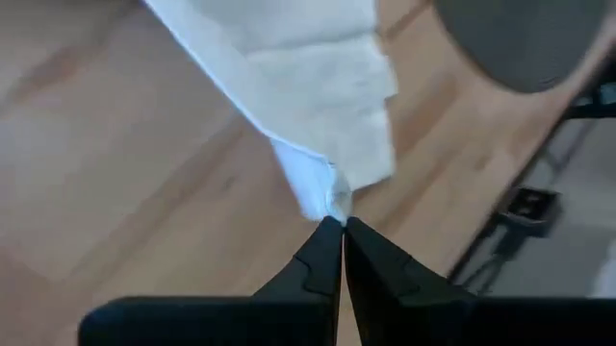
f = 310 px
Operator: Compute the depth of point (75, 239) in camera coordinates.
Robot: Somewhere near 18.3 cm.
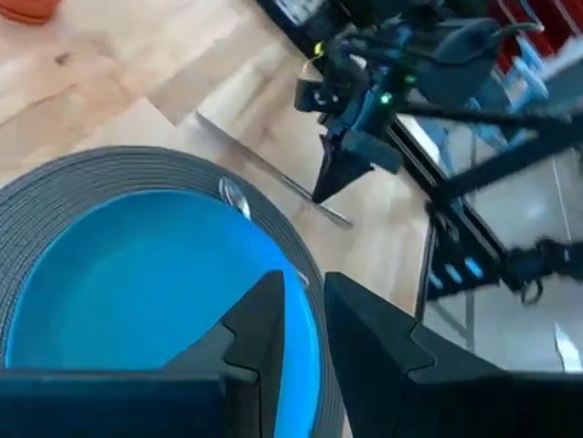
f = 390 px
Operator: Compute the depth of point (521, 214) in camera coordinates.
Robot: Somewhere near 372.4 cm.
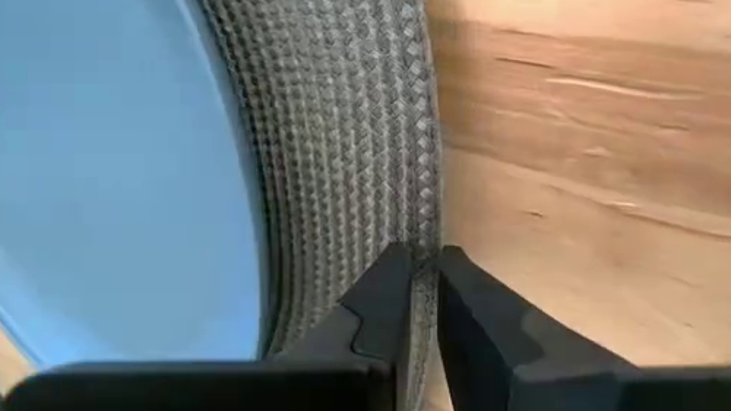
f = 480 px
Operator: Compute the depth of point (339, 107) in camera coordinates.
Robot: Somewhere near 11.9 cm.
